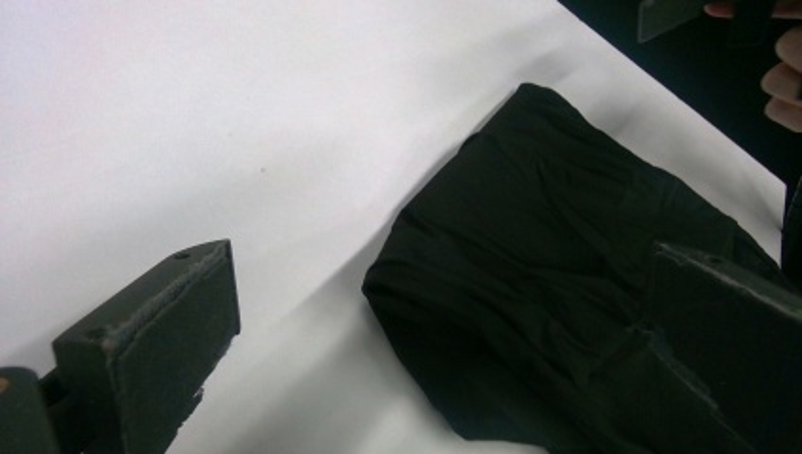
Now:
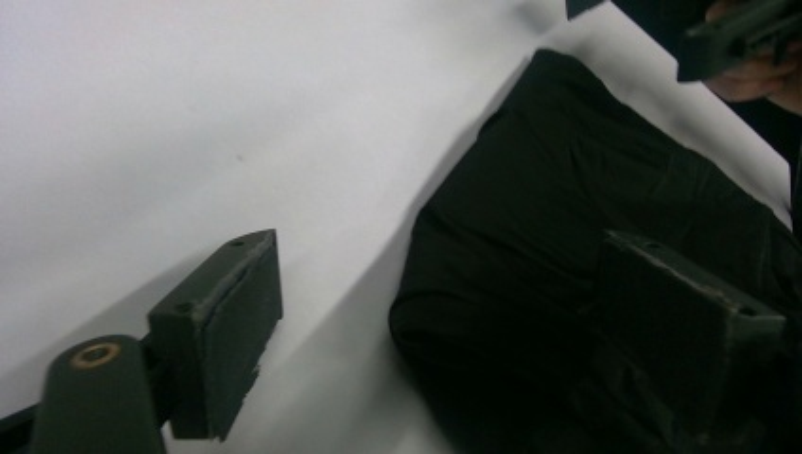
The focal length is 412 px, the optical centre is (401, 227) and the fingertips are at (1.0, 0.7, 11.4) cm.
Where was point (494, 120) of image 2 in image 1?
[469, 141]
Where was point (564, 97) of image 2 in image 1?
[535, 122]
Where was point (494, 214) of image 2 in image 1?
[463, 216]
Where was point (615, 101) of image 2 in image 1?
[588, 126]
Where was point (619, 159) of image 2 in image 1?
[587, 175]
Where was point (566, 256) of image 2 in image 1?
[525, 251]
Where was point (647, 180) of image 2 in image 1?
[612, 194]
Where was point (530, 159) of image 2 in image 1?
[502, 174]
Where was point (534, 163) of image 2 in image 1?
[505, 177]
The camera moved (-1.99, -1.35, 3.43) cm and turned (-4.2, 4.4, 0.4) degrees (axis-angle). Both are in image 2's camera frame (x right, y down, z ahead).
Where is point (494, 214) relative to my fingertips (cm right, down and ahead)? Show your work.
Same point in image 1: (463, 216)
Lens distortion: small
Without the rotation = (463, 216) rotated by (4.2, -4.4, -0.4) degrees = (431, 186)
Shift in x = 431 - 494 = -63 px
Pixels from centre = 431 - 401 = 30 px
Depth = (focal length * move right - pixels from centre * move ahead) / shift = (412 * (-1.99) - 30 * 3.43) / (-63) = (-819.88 - 102.9) / (-63) = -922.78 / (-63) = 14.6 cm
Right of the camera = (x - centre x) * depth / focal length = (494 - 401) * 14.6 / 412 = 3.3 cm
Down from the camera = (y - centre y) * depth / focal length = (214 - 227) * 14.6 / 412 = -0.5 cm
From the fingertips = (right, down, depth) - fingertips = (3.3, -0.5, 14.6) - (1.0, 0.7, 11.4) = (2.3, -1.2, 3.2) cm
If I closed now, would that point be between the fingertips? no
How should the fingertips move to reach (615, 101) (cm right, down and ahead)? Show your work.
Same point in image 1: (588, 126)
Lens distortion: small
Without the rotation = (588, 126) rotated by (4.2, -4.4, -0.4) degrees = (554, 96)
Shift in x = 554 - 615 = -61 px
Pixels from centre = 554 - 401 = 153 px
Depth = (focal length * move right - pixels from centre * move ahead) / shift = (412 * (-1.99) - 153 * 3.43) / (-61) = (-819.88 - 524.79) / (-61) = -1344.67 / (-61) = 22.0 cm
Right of the camera ~ 11.6 cm
Down from the camera ~ -6.8 cm
From the fingertips = (right, down, depth) - fingertips = (11.6, -6.8, 22.0) - (1.0, 0.7, 11.4) = (10.6, -7.5, 10.6) cm
If I closed now, would that point be between the fingertips? no
